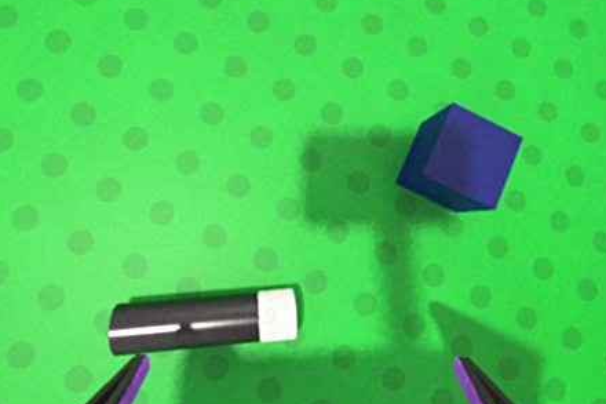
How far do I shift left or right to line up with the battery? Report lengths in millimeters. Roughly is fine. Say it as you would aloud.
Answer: left by thirty-six millimetres
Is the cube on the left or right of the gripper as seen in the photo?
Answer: right
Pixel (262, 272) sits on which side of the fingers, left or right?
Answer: left
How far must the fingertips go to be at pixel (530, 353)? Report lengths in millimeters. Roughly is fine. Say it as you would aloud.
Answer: one hundred seventeen millimetres
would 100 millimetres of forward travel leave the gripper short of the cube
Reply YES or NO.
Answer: NO
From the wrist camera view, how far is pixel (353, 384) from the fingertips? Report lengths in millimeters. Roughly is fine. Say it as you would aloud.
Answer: sixty-two millimetres
